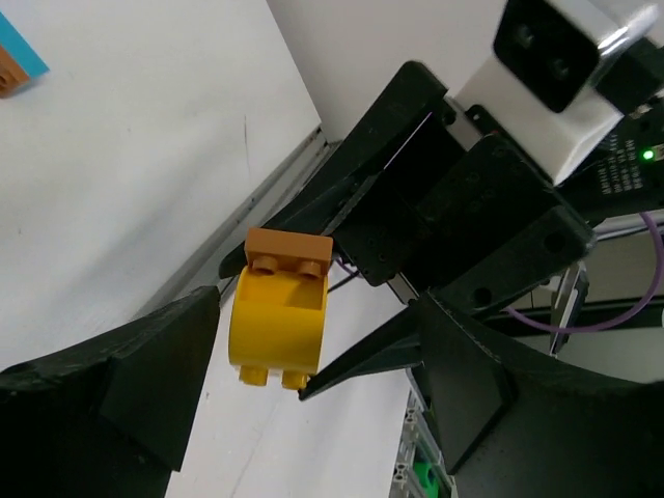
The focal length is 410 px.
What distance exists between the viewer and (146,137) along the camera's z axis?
0.414 meters

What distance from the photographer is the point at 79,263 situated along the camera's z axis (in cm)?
33.4

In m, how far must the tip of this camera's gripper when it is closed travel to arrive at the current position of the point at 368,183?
0.069

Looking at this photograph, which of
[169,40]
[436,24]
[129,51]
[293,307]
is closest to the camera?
[293,307]

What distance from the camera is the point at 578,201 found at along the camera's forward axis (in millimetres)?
213

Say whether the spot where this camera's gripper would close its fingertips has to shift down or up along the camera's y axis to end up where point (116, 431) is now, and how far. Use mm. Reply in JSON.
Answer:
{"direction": "down", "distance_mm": 19}

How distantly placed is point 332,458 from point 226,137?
47.8cm

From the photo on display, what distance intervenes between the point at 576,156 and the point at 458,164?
0.150 ft

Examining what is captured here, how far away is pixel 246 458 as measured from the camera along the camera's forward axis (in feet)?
1.481

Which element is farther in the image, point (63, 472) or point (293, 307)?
point (293, 307)

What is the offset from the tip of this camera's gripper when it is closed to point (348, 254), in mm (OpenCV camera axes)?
(15, -16, 77)

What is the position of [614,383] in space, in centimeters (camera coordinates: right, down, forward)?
(4.5, 2.1, 6.5)

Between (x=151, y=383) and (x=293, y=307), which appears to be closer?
(x=151, y=383)

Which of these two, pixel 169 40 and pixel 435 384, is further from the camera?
pixel 169 40

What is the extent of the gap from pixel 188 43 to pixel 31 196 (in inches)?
11.12

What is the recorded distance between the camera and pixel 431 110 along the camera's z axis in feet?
0.561

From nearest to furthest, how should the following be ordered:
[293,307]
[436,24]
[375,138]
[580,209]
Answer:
[293,307] → [375,138] → [580,209] → [436,24]

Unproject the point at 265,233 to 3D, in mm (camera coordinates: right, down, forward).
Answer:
(-24, -7, 149)

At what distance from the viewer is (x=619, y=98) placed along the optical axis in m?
0.141

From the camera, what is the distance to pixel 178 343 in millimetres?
112

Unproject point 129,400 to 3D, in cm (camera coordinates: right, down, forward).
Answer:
(-4.3, 3.1, 8.5)

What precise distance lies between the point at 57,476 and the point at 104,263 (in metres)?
0.324

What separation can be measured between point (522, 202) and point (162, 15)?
47.5cm

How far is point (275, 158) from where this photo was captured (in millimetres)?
609

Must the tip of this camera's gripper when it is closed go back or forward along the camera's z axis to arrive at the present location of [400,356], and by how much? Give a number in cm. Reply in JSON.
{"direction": "forward", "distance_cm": 4.1}

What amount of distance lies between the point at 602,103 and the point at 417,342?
0.375ft

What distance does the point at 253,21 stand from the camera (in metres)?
0.621
